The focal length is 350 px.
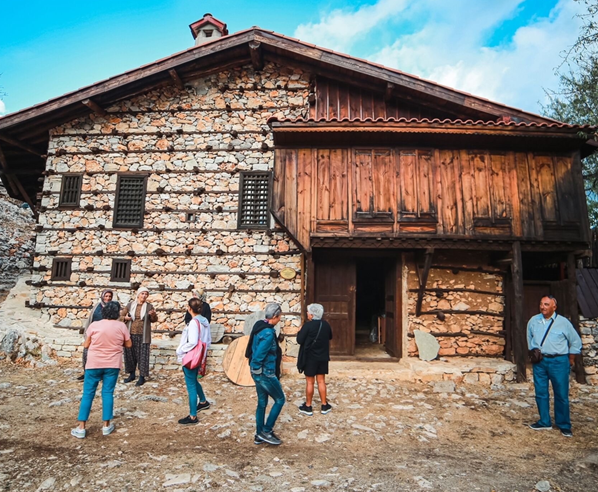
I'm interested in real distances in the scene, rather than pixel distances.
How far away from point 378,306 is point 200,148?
8535mm

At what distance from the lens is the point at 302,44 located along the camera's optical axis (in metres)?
9.06

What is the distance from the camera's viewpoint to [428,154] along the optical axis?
8144 mm

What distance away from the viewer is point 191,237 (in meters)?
9.57

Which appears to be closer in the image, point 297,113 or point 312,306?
point 312,306

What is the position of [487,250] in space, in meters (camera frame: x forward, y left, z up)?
(8.43, -4.57, -0.12)

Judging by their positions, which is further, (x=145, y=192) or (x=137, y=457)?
(x=145, y=192)

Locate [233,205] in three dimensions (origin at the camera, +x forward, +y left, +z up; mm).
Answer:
(9578, 1811, 1108)

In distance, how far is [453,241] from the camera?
7.81 meters

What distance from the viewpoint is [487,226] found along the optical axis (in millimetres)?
7833

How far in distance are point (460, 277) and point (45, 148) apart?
13.1 meters

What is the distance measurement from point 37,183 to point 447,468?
1566 cm

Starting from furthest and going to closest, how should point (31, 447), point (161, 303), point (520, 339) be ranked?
point (161, 303) > point (520, 339) > point (31, 447)

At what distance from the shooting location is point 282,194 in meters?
8.08

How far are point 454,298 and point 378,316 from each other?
323 cm

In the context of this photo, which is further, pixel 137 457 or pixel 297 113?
pixel 297 113

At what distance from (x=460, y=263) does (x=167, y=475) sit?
25.2 ft

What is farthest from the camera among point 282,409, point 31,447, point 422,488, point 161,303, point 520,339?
point 161,303

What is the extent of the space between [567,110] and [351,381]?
14.9 metres

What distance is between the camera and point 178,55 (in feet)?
30.9

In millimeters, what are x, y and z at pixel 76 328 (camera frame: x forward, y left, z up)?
(9546, 6112, -2262)

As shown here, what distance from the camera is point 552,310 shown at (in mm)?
5459

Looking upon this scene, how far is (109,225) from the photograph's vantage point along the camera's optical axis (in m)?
9.83
